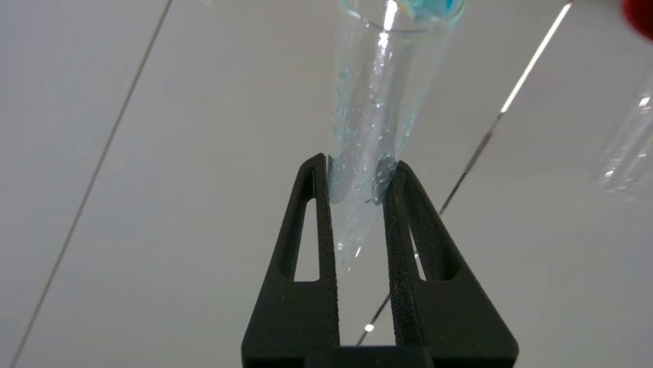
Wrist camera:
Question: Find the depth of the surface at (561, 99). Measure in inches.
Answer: 13.6in.

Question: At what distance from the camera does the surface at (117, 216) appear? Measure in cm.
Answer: 48.4cm.

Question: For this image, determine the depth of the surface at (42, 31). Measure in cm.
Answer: 48.5cm.

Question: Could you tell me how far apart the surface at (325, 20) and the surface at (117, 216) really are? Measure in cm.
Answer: 36.3cm.

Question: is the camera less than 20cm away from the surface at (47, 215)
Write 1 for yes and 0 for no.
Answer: 0

